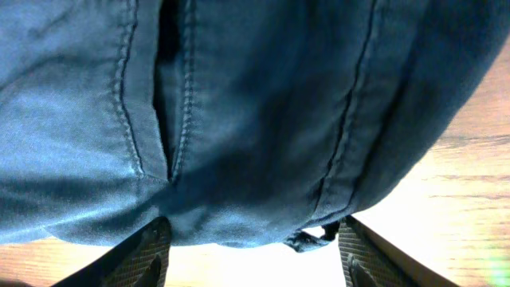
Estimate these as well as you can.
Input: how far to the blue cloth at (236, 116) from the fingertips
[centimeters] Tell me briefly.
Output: Distance from the fingertips to the blue cloth: 4.4 centimetres.
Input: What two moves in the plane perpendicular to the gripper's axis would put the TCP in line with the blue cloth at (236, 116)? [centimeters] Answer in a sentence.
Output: Shift 0.6 centimetres left and 4.1 centimetres up.
